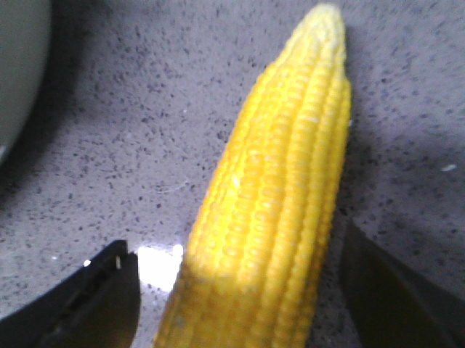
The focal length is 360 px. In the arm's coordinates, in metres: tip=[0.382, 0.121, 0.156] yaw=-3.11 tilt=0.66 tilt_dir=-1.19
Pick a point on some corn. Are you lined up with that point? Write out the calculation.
Corn: at (244, 293)
Spot straight below the gripper: (239, 263)
Offset right in the picture ≈ 0.001 m
Offset up in the picture ≈ -0.008 m
Picture right, in the arm's axes = (cos(yaw), sin(yaw)) = (cos(-3.11), sin(-3.11)) = (-1.000, -0.032)
Picture up, in the arm's axes = (-sin(yaw), cos(yaw)) = (0.032, -1.000)
Move = offset right × picture right + offset up × picture up = 0.001 × (-1.000, -0.032) + (-0.008) × (0.032, -1.000) = (-0.001, 0.008) m
Goal = tip + move = (0.382, 0.121) + (-0.001, 0.008) = (0.381, 0.129) m
Length of the move = √((-0.001)² + 0.008²) = 0.008 m
Lined up (within 0.02 m)? 0.008 < 0.02, so yes
